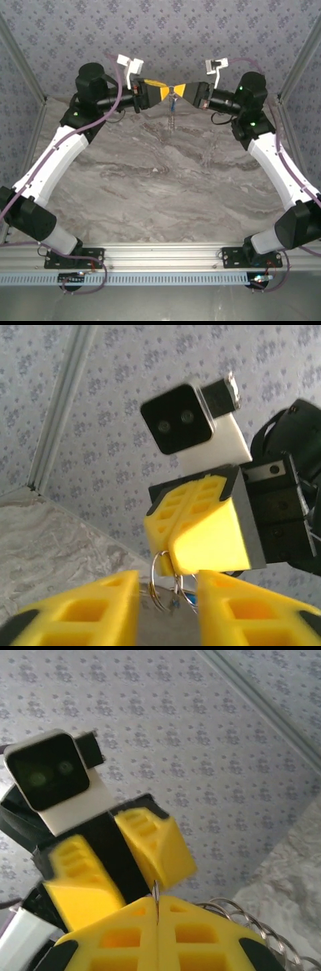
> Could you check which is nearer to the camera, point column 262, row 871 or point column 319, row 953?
Point column 319, row 953
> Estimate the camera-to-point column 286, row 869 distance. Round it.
Around 67 cm
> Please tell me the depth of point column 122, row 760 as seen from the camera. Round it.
Around 72 cm
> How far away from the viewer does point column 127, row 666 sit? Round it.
Around 68 cm
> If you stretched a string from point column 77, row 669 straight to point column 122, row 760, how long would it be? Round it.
Around 26 cm
